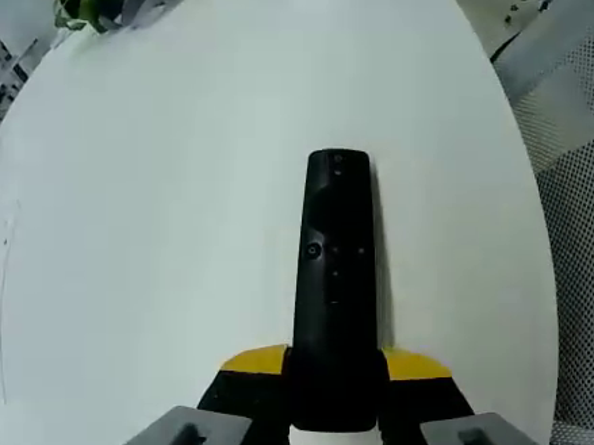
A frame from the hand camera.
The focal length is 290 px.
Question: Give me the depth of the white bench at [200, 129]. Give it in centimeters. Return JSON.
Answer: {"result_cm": 22.0}

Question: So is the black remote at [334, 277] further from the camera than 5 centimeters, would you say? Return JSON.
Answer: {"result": true}

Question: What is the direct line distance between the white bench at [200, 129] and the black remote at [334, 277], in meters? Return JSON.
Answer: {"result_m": 0.170}

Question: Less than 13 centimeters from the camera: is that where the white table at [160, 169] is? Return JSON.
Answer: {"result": false}

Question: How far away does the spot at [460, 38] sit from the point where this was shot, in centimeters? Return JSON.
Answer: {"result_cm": 21.2}

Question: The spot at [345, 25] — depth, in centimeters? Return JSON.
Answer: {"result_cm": 24.3}

